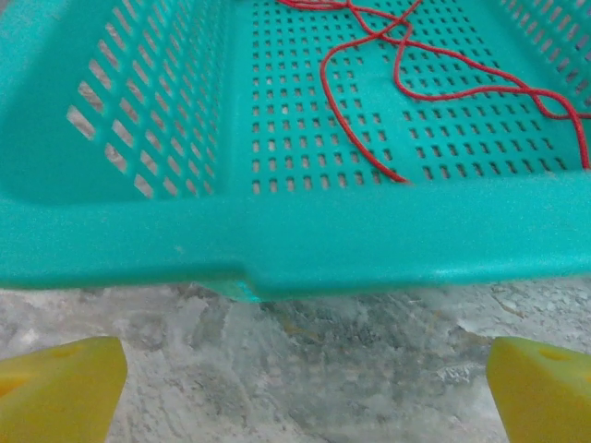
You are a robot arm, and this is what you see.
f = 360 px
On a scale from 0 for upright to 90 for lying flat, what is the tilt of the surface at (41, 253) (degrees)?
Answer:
83
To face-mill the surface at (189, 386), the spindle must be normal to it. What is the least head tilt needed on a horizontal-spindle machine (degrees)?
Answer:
90
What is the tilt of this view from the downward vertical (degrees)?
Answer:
33
